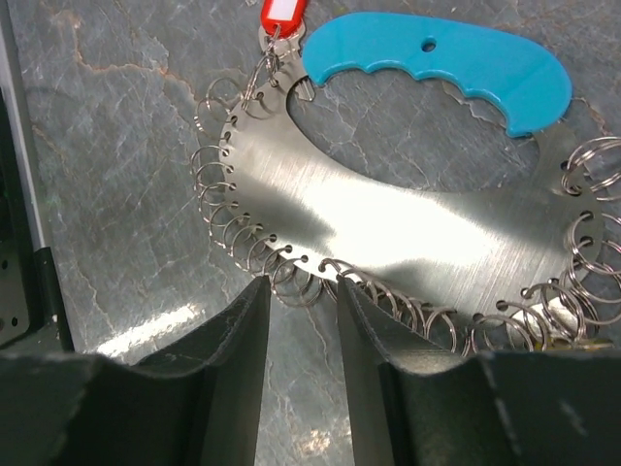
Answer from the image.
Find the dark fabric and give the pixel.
no dark fabric in this image
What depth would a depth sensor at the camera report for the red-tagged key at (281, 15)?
roughly 19.2 cm
